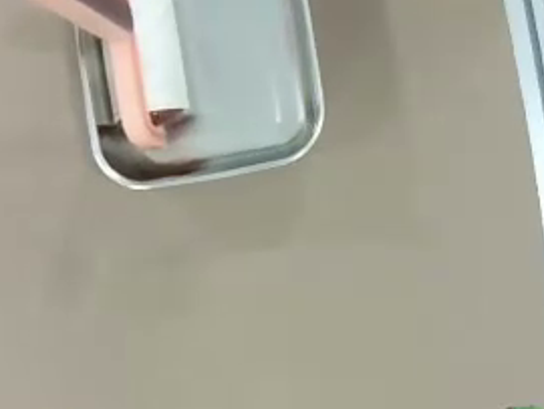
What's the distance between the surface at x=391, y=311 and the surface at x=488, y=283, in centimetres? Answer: Straight line: 6.2 centimetres.
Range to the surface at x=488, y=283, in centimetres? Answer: Looks like 42.9 centimetres.
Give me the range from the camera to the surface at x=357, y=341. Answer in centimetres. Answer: It's about 43.7 centimetres away.
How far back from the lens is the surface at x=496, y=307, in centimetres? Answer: I'd estimate 42.9 centimetres.
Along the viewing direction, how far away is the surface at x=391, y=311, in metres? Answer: That's 0.435 metres.
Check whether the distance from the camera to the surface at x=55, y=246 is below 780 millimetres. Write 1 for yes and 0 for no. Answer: 1
